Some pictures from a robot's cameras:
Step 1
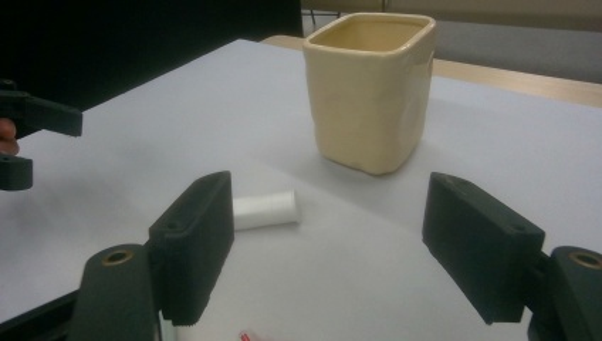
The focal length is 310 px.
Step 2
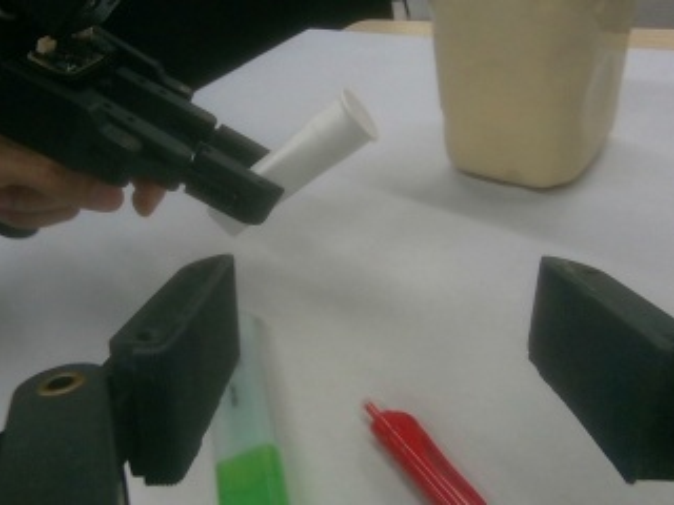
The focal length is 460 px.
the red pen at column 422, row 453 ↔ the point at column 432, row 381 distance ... 0.036 meters
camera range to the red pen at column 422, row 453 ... 0.163 meters
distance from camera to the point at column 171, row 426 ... 0.068 meters
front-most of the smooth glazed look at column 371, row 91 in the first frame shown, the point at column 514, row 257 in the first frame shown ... The point at column 514, row 257 in the first frame shown
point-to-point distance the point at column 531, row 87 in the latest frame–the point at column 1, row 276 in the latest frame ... 0.375 meters
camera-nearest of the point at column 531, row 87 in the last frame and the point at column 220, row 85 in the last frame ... The point at column 531, row 87 in the last frame
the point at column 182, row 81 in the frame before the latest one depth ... 0.489 meters
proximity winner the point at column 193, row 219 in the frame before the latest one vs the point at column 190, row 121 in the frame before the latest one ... The point at column 193, row 219 in the frame before the latest one
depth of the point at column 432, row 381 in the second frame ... 0.193 meters
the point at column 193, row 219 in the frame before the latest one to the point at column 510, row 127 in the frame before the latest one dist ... 0.328 meters
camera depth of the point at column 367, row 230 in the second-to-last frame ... 0.232 meters
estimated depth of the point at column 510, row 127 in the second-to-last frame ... 0.299 meters
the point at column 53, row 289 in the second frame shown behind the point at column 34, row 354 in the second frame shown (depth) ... 0.044 meters
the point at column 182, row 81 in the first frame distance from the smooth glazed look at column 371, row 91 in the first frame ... 0.373 meters
